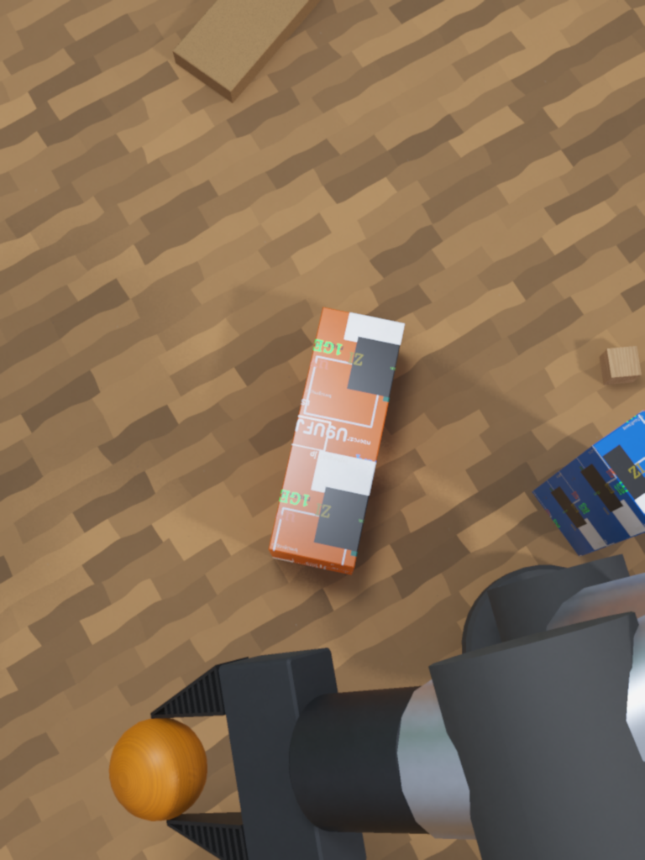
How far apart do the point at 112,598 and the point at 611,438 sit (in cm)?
44.4

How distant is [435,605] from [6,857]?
410 millimetres

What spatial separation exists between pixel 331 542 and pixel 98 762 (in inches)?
10.75

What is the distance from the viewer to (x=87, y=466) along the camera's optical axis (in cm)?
91.8

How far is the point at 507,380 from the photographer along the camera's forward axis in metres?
0.934

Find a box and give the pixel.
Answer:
[336,441]

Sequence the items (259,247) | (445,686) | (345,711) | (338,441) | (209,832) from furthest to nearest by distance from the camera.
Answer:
1. (259,247)
2. (338,441)
3. (209,832)
4. (345,711)
5. (445,686)

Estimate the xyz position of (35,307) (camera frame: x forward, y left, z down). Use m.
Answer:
(0.948, 0.262, -0.112)

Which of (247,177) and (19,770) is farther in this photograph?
(247,177)

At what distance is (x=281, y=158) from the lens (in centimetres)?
97.9

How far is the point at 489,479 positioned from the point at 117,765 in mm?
417

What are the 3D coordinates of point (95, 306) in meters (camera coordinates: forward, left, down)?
(0.949, 0.208, -0.113)

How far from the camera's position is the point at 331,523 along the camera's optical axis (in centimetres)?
82.8

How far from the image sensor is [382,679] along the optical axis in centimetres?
87.9

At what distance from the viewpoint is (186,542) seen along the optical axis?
2.965 feet

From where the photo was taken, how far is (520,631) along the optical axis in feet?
2.406

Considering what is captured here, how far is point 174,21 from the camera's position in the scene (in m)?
1.010

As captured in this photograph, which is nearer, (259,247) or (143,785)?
(143,785)
